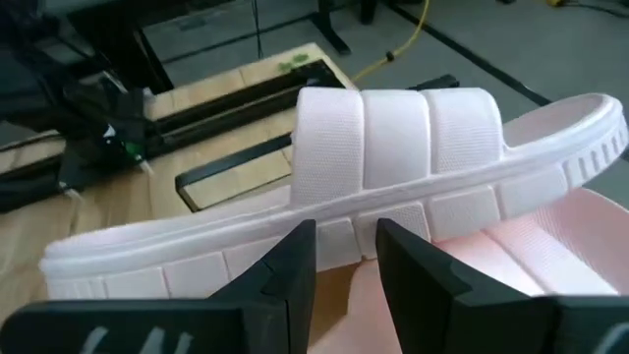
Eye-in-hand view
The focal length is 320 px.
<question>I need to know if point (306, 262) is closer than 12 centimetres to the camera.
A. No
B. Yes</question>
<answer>B</answer>
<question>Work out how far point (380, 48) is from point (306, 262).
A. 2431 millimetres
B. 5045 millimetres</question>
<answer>A</answer>
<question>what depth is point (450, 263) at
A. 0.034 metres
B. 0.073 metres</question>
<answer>B</answer>
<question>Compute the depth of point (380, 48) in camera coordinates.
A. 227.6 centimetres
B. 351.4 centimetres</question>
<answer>A</answer>
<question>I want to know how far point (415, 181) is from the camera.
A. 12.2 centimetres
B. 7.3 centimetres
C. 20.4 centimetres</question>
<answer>A</answer>
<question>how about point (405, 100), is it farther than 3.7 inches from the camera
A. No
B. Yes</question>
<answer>B</answer>
